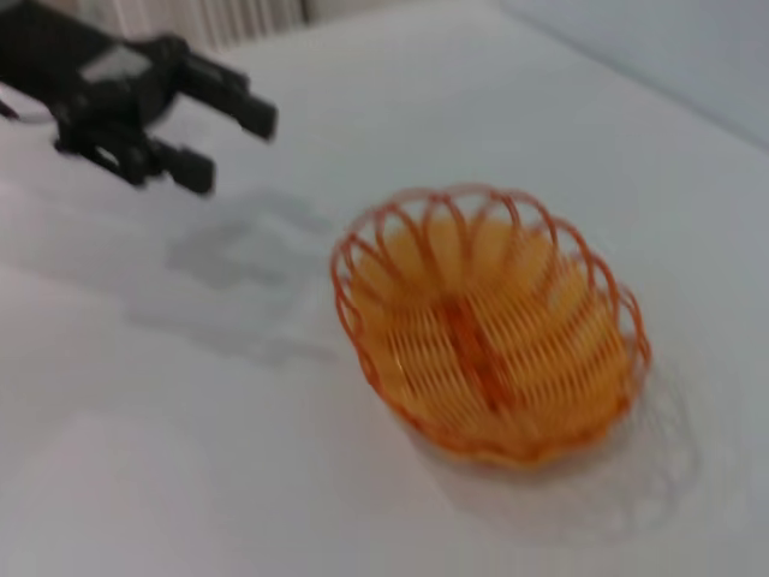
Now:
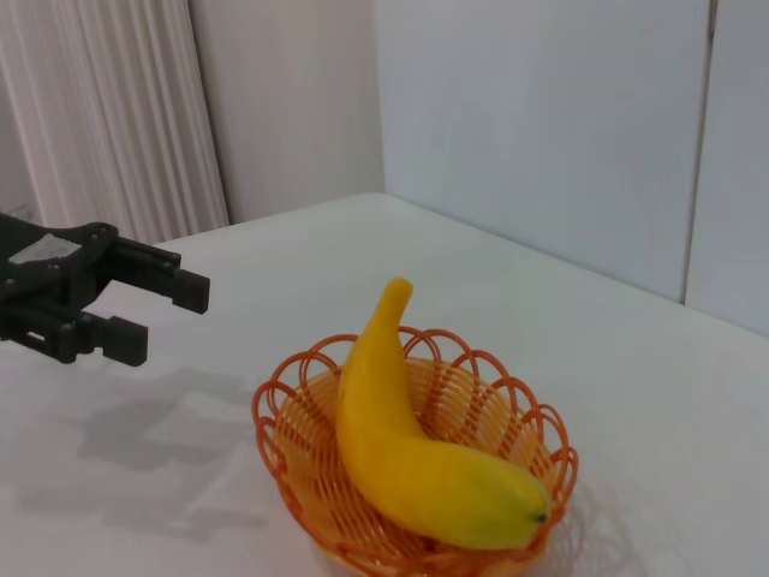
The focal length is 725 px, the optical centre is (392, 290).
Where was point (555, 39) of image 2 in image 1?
out of view
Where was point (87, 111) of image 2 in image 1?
out of view
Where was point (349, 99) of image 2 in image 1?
out of view
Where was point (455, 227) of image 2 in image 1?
[547, 46]
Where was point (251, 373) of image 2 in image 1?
[326, 202]
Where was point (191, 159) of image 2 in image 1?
out of view
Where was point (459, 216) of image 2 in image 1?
[552, 33]
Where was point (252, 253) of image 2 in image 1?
[327, 60]
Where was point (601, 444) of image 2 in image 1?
[673, 316]
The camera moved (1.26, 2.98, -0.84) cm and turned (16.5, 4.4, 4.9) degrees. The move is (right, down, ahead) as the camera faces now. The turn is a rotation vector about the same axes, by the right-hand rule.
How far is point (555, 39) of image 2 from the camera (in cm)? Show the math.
Match in image 1: out of view, so can't triangulate
Depth by eye ~ 53.1 cm
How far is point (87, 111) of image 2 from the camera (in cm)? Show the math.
Match in image 1: out of view, so can't triangulate
Depth by eye ~ 126.2 cm
